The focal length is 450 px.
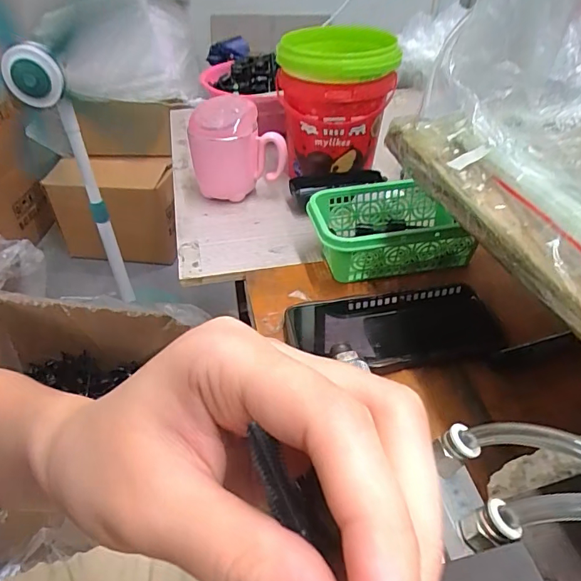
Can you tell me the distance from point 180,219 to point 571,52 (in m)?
0.386

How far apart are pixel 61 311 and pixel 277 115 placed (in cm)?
52.0

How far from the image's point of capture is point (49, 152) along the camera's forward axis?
1.887m

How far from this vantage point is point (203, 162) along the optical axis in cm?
51.7

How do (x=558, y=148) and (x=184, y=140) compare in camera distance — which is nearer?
(x=558, y=148)

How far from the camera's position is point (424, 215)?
1.576ft

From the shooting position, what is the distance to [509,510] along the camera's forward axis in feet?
0.534

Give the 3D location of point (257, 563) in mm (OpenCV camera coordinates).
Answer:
(-6, 51, 83)

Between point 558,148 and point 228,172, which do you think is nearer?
point 558,148

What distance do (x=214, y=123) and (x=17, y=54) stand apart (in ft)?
1.850

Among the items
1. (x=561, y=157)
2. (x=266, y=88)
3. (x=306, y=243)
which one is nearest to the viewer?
(x=561, y=157)

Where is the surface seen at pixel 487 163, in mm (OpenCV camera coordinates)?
(123, -79, 294)

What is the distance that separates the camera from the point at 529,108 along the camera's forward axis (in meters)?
0.316

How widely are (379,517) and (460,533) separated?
115 mm

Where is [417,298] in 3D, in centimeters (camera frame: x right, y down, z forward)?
(12.3, 0.8, 44.9)

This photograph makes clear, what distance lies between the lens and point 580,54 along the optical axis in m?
0.343

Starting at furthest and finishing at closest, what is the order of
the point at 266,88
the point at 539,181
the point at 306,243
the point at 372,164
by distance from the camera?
1. the point at 266,88
2. the point at 372,164
3. the point at 306,243
4. the point at 539,181

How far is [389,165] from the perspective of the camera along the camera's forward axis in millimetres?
583

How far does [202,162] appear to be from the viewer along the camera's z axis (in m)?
0.516

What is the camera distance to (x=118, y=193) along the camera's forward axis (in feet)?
4.839

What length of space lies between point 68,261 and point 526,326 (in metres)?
1.661

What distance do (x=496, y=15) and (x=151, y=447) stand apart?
0.991 ft

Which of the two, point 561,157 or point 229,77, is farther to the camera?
point 229,77
